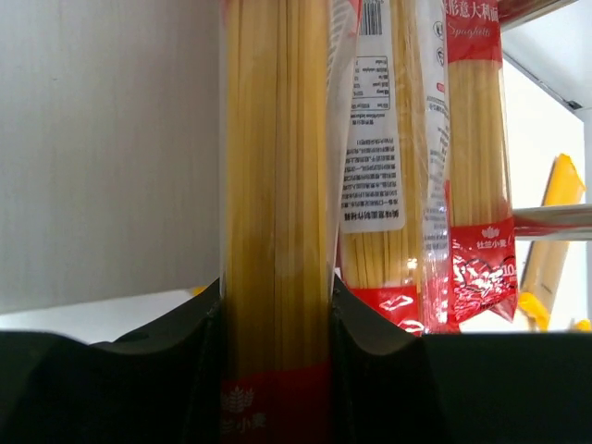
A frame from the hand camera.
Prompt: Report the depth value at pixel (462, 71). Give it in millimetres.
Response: About 241 millimetres.

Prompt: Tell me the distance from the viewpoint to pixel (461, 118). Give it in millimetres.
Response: It's 238 millimetres away.

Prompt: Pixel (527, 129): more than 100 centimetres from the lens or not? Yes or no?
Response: No

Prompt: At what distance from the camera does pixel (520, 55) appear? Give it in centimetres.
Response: I'd estimate 52.7 centimetres.

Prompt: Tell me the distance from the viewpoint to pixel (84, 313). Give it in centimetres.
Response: The camera is 13.1 centimetres from pixel (84, 313).

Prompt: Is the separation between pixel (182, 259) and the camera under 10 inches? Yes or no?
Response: Yes

